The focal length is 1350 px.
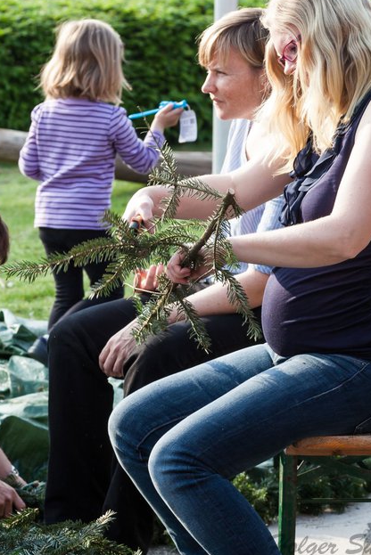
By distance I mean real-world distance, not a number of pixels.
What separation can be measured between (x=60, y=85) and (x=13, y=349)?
3.68 feet

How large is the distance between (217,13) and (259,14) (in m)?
1.82

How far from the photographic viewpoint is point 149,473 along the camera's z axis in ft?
10.9

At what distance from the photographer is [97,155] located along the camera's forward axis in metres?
5.56

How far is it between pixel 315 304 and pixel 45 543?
86 cm

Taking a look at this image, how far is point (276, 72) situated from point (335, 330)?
676mm

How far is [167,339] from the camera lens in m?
3.74

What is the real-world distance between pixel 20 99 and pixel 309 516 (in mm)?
6665

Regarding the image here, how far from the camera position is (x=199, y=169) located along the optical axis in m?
7.39

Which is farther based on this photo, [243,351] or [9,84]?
[9,84]

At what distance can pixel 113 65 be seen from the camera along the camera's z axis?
553cm

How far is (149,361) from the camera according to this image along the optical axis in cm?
372

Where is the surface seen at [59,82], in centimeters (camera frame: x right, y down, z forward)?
(-52, -81, 557)

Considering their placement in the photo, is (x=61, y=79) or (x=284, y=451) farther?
(x=61, y=79)

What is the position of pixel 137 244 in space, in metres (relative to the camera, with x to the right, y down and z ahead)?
(-0.11, -0.07, 2.99)

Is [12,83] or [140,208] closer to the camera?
[140,208]

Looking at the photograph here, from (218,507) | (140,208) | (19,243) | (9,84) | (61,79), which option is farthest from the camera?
(9,84)

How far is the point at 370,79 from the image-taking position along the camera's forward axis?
318 cm

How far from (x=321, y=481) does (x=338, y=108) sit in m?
1.47

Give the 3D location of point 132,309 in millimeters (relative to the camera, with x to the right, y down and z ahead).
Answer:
(-154, 93, 3909)

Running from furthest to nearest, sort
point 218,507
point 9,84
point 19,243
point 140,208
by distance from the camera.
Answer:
point 9,84 → point 19,243 → point 140,208 → point 218,507

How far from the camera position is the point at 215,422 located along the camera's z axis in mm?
3102

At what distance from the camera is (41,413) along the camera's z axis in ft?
15.1
